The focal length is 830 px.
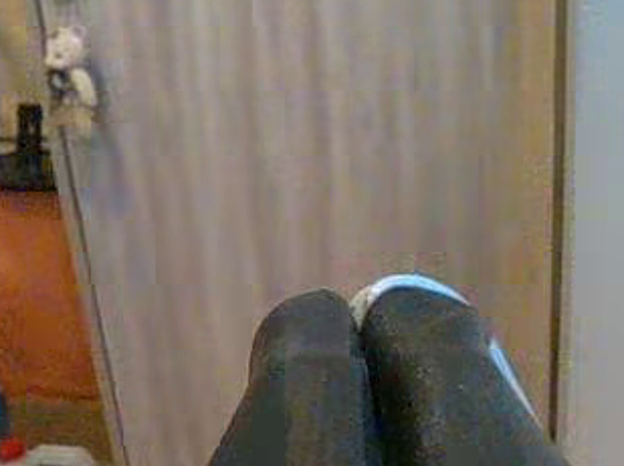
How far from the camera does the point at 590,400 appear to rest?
2.152 ft

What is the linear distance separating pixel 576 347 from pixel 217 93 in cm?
39.4

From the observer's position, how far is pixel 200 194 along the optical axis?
823 millimetres

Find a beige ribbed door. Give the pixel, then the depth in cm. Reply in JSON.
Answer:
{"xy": [305, 69], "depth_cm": 75.3}

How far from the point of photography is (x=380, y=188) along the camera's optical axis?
77.5cm

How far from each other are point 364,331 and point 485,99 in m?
0.666

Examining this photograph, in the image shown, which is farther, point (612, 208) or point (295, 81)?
point (295, 81)

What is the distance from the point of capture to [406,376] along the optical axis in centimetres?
7.4

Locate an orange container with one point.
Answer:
(15, 283)

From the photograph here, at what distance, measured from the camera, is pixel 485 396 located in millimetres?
70

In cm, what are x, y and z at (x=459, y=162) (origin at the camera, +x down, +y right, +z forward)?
(-6.3, 13.3, 75.0)

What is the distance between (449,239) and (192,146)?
263 millimetres

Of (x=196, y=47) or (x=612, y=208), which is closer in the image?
(x=612, y=208)

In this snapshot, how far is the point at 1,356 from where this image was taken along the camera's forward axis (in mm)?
1036

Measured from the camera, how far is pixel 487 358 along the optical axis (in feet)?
0.256

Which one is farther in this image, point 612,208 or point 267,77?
point 267,77

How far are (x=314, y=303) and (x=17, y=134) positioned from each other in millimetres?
979

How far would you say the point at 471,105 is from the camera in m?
0.730

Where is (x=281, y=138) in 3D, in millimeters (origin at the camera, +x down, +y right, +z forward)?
(-89, -28, 781)
